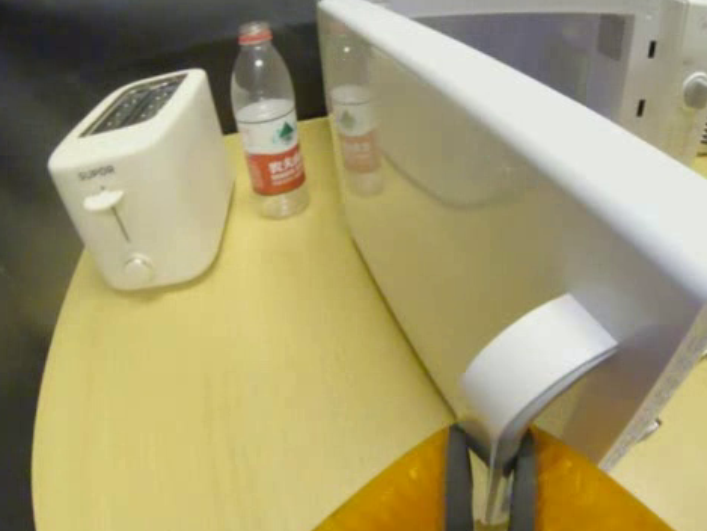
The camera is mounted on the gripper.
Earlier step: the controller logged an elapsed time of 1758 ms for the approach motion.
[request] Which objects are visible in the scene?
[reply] A toaster, a plastic bottle, a microwave, a table and gripper fingers.
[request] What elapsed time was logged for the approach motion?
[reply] The elapsed time logged for the approach motion was 1758 ms.
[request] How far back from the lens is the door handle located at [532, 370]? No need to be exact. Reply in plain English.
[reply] From the lens, the door handle located at [532, 370] is about 110 millimetres away.
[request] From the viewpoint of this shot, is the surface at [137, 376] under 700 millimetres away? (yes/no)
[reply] yes
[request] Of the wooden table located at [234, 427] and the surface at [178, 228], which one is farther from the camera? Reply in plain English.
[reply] Between the surface at [178, 228] and the wooden table located at [234, 427], the greater distance from the camera belongs to the surface at [178, 228].
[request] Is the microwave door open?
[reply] Yes, it is open.
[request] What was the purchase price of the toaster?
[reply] The purchase price of the toaster cannot be determined from the photo.
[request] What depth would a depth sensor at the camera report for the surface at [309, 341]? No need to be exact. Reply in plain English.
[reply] The surface at [309, 341] lies at roughly 400 millimetres from the camera.
